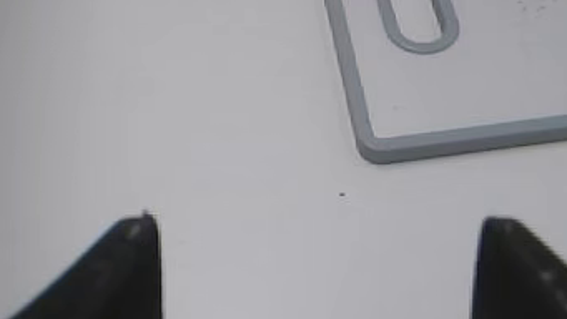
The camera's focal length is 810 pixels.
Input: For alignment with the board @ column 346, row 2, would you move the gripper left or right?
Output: right
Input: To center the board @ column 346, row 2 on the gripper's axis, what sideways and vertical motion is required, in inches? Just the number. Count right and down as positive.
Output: [0.8, 2.2]
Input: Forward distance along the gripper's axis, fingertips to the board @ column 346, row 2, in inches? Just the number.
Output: 13.3
